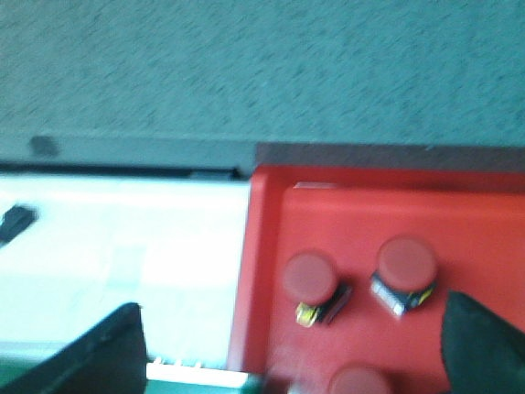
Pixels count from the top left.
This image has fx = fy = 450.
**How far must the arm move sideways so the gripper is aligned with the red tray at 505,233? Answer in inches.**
6.4 inches to the right

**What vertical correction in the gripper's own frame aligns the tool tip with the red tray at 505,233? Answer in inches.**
2.8 inches down

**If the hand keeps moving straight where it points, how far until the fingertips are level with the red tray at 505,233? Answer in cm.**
Approx. 22.9 centimetres

